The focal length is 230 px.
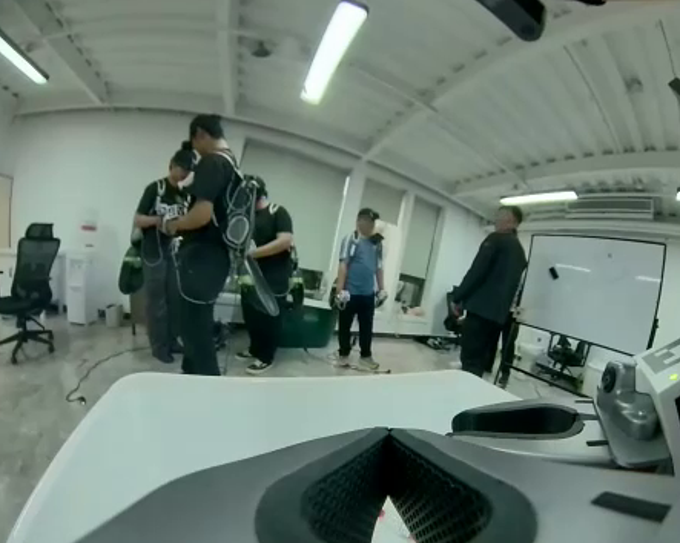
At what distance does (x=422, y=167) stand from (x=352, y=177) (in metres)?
1.169

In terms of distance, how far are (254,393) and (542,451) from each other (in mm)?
747

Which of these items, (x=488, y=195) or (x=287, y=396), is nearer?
(x=287, y=396)

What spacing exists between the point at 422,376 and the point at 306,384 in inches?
20.60

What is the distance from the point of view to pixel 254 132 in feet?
9.985

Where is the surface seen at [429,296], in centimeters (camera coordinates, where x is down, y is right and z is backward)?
(44.4, 165.3, -409.9)

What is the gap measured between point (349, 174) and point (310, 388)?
3474 mm

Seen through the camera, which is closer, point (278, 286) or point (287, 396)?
point (287, 396)

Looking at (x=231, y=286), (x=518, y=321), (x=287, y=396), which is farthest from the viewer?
(x=231, y=286)

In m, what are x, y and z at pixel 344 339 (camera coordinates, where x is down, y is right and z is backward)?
(0.735, 0.037, -2.443)

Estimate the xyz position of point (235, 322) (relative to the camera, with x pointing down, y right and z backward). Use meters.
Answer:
(0.652, -1.429, -3.052)

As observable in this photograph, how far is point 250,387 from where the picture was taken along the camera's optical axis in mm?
674

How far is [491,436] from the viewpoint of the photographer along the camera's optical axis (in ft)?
0.305

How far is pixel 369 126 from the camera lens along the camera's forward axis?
2901 mm

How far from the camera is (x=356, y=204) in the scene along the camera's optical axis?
3592 mm

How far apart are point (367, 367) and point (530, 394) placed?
1.986m

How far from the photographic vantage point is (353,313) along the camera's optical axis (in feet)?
7.870

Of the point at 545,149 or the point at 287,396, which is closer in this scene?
the point at 287,396

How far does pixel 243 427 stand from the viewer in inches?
20.26

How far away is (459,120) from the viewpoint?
2.221m

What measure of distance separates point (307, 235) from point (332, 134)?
1.457m

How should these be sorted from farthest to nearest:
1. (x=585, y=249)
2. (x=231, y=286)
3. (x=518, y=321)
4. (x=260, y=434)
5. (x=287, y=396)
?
1. (x=231, y=286)
2. (x=518, y=321)
3. (x=585, y=249)
4. (x=287, y=396)
5. (x=260, y=434)

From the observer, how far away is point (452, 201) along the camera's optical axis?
411.0 centimetres
